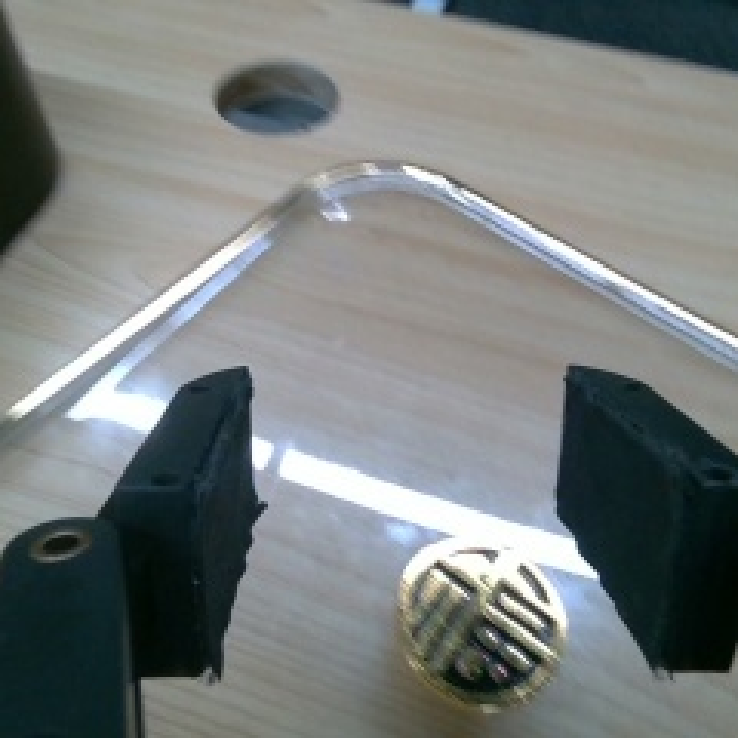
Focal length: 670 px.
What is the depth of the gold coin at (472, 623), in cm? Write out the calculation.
Real size ≈ 3.4 cm
Edges: (401, 611), (565, 639)
Apparent size = √((565 - 401)² + (639 - 611)²) = 166 px
Depth = focal length · real size / apparent size = 670 · 3.4 / 166 = 13.7 cm
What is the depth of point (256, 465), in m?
0.180
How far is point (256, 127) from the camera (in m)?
0.262
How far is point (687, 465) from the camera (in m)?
0.073
